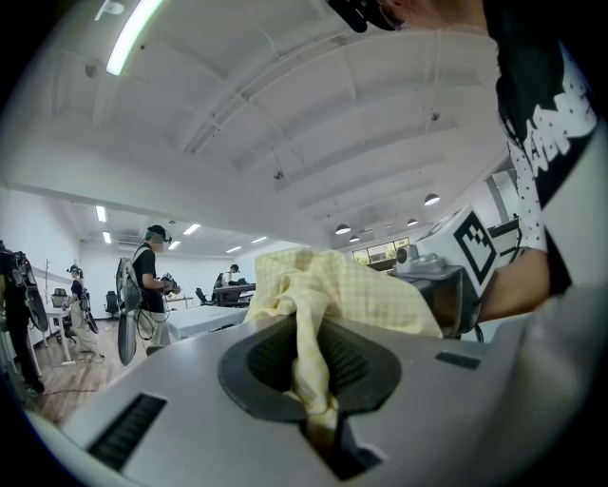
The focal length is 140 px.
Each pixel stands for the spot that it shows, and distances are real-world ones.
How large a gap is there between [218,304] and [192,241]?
468.6cm

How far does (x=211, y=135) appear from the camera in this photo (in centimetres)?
193.0

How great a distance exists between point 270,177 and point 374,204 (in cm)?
490.1

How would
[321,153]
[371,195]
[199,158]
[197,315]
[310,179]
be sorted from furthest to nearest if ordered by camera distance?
1. [371,195]
2. [310,179]
3. [321,153]
4. [199,158]
5. [197,315]

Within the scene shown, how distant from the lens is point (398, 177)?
462.8cm

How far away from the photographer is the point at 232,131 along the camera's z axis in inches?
86.70

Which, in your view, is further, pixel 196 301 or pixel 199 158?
pixel 196 301

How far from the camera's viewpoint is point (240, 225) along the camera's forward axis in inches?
126.70

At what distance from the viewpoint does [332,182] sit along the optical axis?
16.048 feet

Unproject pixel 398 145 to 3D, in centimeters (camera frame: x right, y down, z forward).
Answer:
(264.6, -285.0, 318.4)

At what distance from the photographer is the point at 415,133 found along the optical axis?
2.702 metres

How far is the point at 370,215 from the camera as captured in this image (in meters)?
6.488

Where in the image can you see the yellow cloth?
(309, 327)

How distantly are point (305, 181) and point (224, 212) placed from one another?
284.3cm

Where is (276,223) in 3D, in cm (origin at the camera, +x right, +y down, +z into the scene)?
(-92.6, -69.5, 451.5)

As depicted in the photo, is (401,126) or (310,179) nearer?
(401,126)

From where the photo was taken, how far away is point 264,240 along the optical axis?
233.04 inches

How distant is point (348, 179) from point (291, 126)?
299.4 cm
